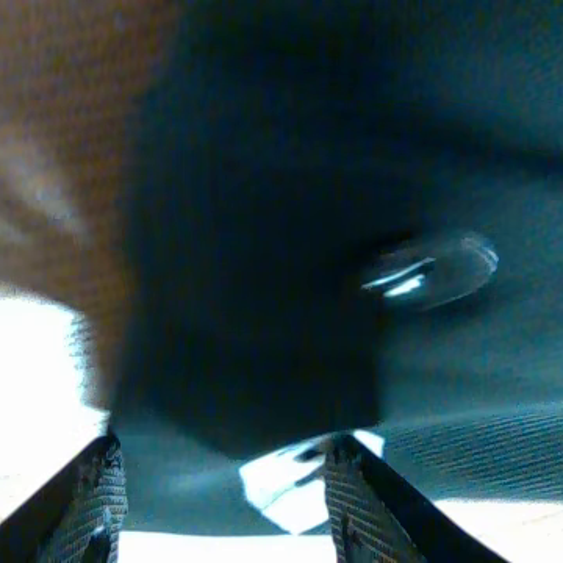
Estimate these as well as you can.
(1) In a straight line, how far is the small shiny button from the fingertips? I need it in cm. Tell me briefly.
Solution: The straight-line distance between the gripper tips and the small shiny button is 7.9 cm.
